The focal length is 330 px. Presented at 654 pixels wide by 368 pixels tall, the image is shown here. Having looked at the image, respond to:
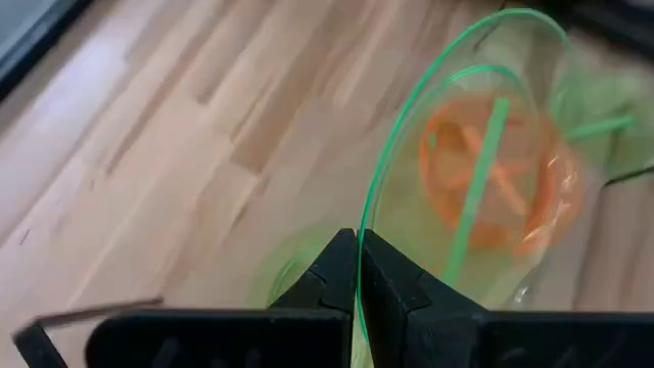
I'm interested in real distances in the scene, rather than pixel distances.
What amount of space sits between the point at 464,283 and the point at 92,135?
16.54 inches

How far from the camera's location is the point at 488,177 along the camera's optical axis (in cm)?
36.7

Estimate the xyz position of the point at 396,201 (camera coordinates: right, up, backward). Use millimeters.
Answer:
(73, -16, -357)

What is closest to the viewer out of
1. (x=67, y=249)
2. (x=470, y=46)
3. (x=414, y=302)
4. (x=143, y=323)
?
(x=143, y=323)

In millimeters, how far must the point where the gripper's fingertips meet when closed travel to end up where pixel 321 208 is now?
242

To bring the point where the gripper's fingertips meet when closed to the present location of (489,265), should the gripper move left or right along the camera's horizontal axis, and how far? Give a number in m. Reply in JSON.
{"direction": "right", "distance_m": 0.160}

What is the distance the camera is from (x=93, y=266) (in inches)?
12.24

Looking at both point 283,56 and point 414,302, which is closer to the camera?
point 414,302

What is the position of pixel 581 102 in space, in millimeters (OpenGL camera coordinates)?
(327, 109, -423)

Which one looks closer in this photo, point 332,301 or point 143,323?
point 143,323

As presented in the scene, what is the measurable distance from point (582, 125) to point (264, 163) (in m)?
0.398

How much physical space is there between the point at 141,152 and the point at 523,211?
0.418 m

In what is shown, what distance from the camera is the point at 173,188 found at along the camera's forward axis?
1.116 ft

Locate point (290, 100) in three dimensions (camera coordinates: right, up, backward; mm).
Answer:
(-45, 99, -383)

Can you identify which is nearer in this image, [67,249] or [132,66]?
[67,249]

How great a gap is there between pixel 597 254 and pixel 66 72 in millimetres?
627

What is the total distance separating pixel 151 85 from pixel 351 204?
26.1 cm

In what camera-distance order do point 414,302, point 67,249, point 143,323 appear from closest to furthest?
point 143,323, point 414,302, point 67,249

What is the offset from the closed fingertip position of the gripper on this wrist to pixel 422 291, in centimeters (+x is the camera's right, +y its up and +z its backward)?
(0.8, -0.1, 4.5)

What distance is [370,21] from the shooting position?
426 mm

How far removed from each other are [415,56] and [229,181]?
0.276 metres

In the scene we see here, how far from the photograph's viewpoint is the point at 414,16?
43.6 centimetres

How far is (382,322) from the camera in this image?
0.237ft

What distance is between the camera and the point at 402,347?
2.41 inches

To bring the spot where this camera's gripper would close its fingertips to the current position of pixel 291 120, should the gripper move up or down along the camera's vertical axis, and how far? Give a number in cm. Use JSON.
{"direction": "up", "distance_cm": 9.5}

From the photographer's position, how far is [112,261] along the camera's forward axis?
31.4cm

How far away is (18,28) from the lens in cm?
36.8
